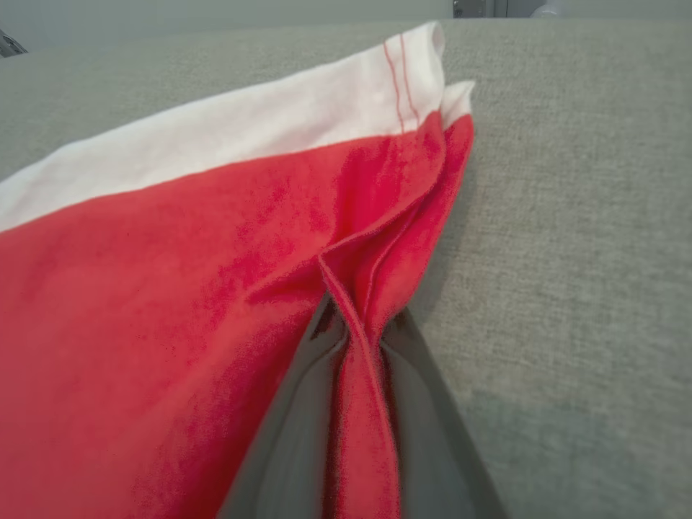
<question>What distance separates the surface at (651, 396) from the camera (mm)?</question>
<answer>71 mm</answer>
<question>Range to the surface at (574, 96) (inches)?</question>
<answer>4.6 in</answer>
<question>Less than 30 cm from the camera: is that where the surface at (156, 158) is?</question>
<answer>yes</answer>
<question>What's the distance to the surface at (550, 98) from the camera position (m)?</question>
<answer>0.119 m</answer>
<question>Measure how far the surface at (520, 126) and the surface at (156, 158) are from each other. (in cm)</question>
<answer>12.6 cm</answer>
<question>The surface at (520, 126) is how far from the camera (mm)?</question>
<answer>115 mm</answer>
